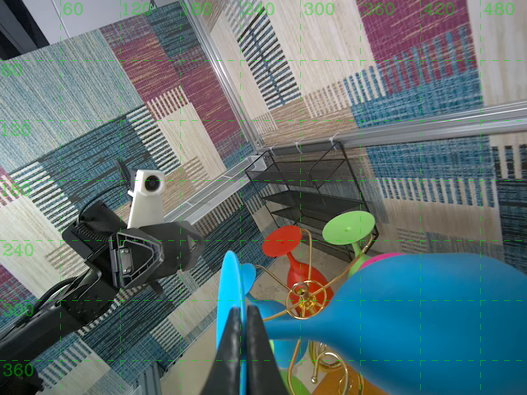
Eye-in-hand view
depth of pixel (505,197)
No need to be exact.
around 17in

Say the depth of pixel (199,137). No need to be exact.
around 31in

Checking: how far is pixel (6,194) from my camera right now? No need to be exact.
around 20in

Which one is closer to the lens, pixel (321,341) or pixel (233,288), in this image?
pixel (233,288)

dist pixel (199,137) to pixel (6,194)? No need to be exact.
around 22in

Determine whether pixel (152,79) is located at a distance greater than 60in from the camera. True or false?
false

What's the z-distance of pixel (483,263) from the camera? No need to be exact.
around 6in

